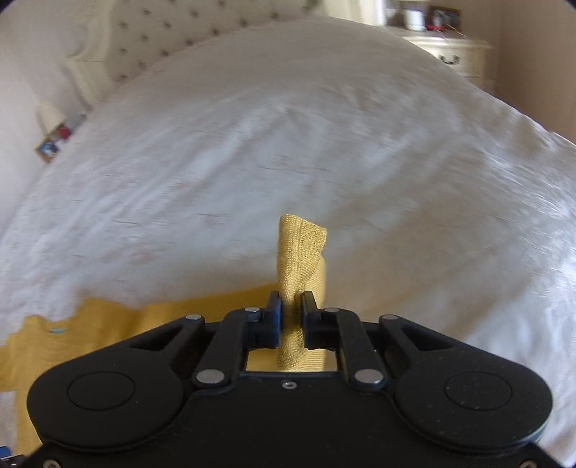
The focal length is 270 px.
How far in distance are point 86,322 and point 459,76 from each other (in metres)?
0.861

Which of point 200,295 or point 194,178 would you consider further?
point 194,178

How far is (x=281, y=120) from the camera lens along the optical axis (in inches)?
19.68

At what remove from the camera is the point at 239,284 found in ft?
0.978

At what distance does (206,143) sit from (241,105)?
6.11 inches

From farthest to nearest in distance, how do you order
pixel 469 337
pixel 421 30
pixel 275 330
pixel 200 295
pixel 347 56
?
pixel 421 30 > pixel 347 56 > pixel 200 295 > pixel 469 337 > pixel 275 330

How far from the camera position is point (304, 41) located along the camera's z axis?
778 mm

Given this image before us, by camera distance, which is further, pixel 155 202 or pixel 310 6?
pixel 310 6

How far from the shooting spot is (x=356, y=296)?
0.223m

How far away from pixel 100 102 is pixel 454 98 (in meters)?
1.746

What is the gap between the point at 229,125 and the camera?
1.799 feet

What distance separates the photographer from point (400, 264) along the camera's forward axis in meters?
0.218

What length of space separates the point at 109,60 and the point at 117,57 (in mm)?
64

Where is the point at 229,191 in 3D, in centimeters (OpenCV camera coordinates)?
(-9.5, -7.1, 40.4)

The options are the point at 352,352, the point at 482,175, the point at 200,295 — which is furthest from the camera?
the point at 200,295

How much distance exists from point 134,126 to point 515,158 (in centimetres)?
103.3

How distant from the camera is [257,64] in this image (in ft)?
2.496

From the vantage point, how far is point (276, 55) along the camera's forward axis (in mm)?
760

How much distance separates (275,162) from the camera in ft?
1.368

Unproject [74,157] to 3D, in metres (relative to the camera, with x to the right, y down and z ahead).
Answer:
(-0.916, -0.338, 0.818)

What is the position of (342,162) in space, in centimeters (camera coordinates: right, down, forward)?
(7.4, -10.8, 37.2)

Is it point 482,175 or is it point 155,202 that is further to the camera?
point 155,202

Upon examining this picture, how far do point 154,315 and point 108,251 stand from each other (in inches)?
8.34
